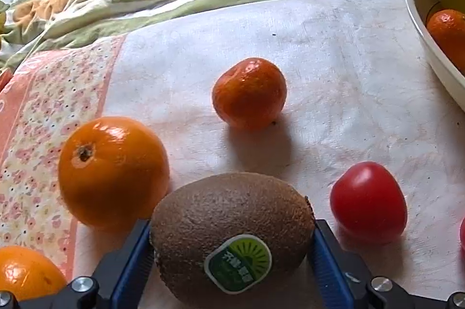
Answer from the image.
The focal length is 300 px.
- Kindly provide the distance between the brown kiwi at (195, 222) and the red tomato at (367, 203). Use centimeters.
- My estimate is 6.4 centimeters.
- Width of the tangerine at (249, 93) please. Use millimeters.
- The tangerine at (249, 93): about 37 millimeters.
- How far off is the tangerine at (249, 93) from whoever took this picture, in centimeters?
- The tangerine at (249, 93) sits about 13.6 centimeters away.
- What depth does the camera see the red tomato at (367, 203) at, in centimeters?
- The camera is 10.3 centimeters from the red tomato at (367, 203).
